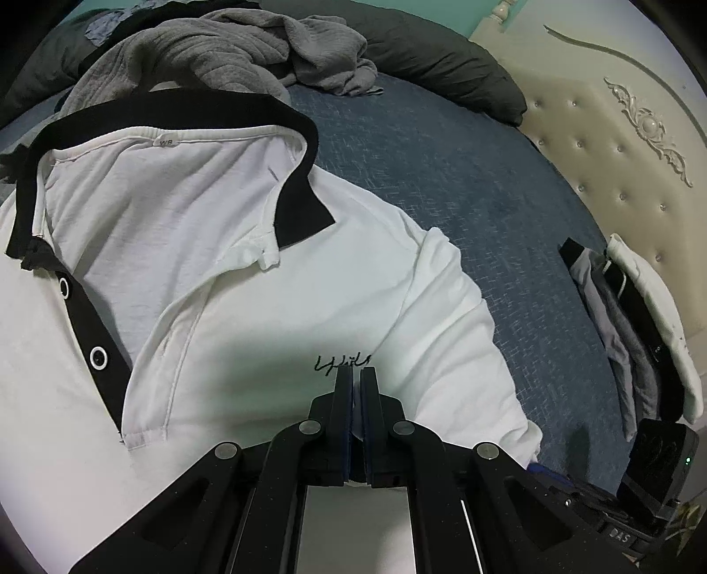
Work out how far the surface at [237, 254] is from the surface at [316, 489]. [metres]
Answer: roughly 0.129 m
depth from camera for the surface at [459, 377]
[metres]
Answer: roughly 0.156 m
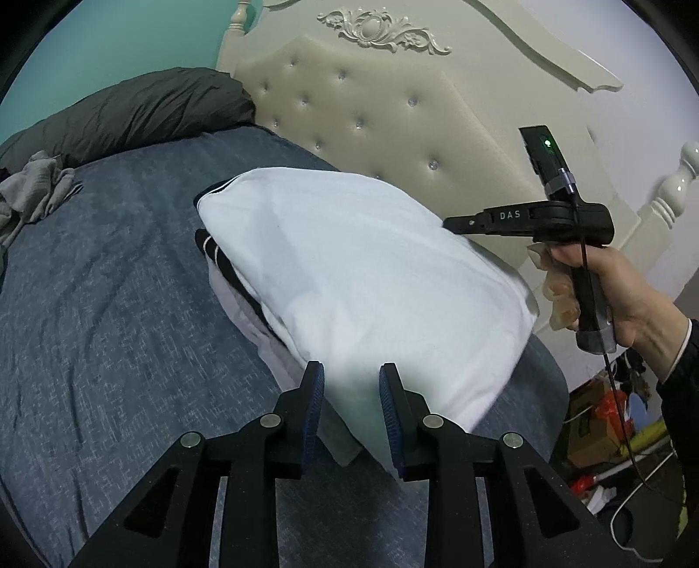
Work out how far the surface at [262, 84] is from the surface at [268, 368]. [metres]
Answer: roughly 0.828 m
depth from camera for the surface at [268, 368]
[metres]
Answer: roughly 0.265 m
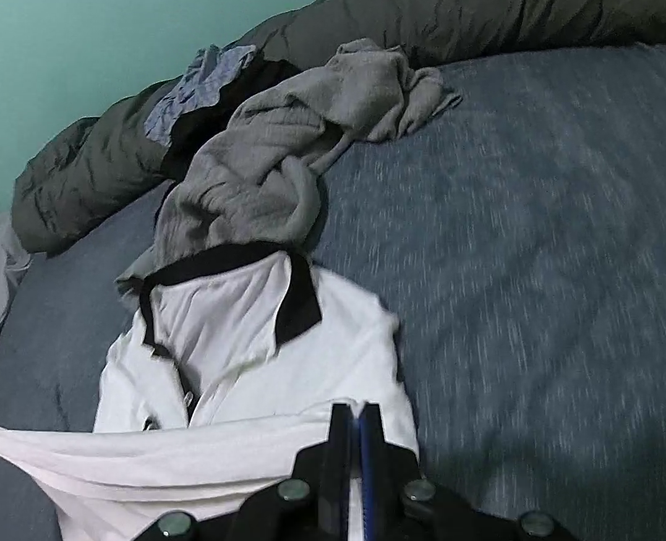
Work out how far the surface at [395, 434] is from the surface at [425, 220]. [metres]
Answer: roughly 0.239 m
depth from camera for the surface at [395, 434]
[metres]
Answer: roughly 0.275 m
